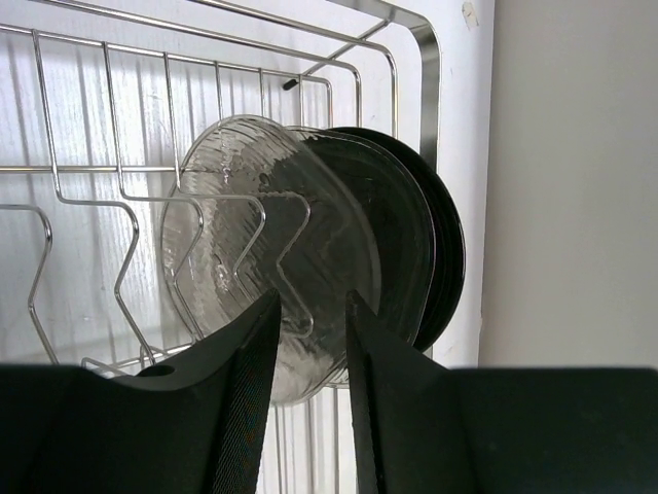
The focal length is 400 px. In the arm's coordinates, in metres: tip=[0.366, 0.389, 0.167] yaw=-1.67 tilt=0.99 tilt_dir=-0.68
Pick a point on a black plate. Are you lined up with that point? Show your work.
Black plate: at (411, 248)
Where the gripper would land if lowered vertically: (176, 258)
Gap right in the image ≈ 0.069 m
Gap up in the image ≈ 0.014 m
Image right, in the arm's axes = (cos(yaw), sin(yaw)) = (cos(-1.67), sin(-1.67)) = (-0.099, -0.995)
Image up, in the arm's axes = (-sin(yaw), cos(yaw)) = (0.995, -0.099)
Move = gap right * image right + gap up * image up = 0.069 * (-0.099, -0.995) + 0.014 * (0.995, -0.099) = (0.007, -0.070) m
New position = tip + move = (0.366, 0.389) + (0.007, -0.070) = (0.373, 0.319) m
Distance to move = sqrt(0.007^2 + (-0.070)^2) = 0.070 m
Lined up (within 0.02 m)? 0.070 >= 0.02, so no
